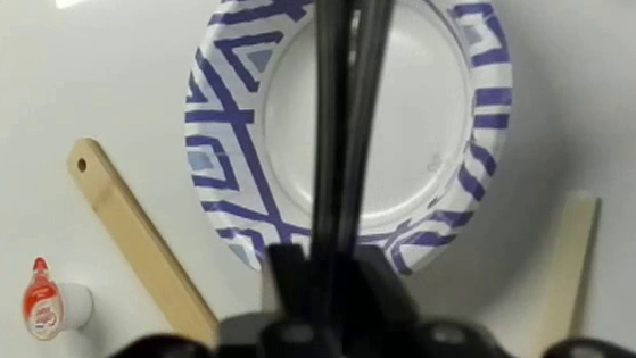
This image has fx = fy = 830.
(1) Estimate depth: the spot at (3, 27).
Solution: 52.2 centimeters
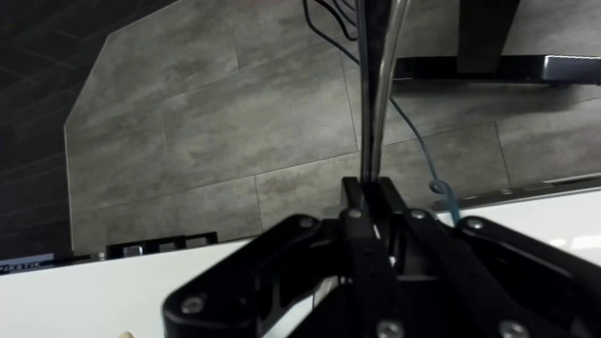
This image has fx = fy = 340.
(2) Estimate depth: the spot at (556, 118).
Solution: 104.4 centimeters
